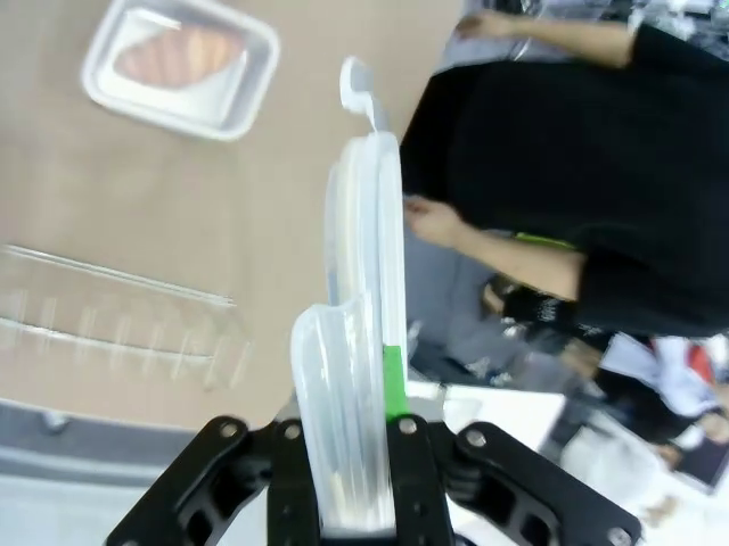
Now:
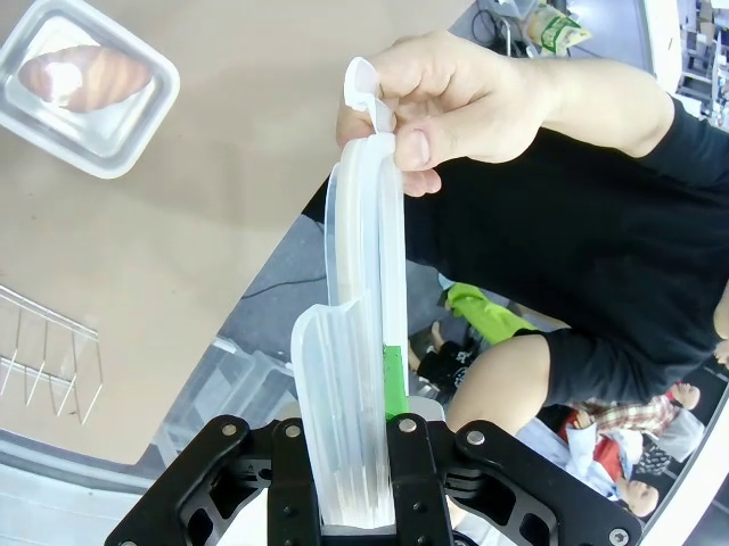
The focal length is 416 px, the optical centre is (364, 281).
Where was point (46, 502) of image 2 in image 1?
hidden
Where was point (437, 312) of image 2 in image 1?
hidden
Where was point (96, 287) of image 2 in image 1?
[225, 253]
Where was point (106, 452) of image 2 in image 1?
[251, 423]
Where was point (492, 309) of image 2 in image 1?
hidden
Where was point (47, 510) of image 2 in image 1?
hidden
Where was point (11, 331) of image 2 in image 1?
[143, 316]
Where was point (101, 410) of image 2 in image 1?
[243, 379]
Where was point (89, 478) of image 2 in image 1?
hidden
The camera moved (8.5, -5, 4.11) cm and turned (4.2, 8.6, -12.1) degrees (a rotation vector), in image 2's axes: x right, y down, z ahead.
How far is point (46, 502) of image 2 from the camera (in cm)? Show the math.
In image 1: hidden, so can't triangulate
Depth: about 115.1 cm
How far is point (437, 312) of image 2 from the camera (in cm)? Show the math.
In image 1: hidden, so can't triangulate
Depth: about 263.0 cm
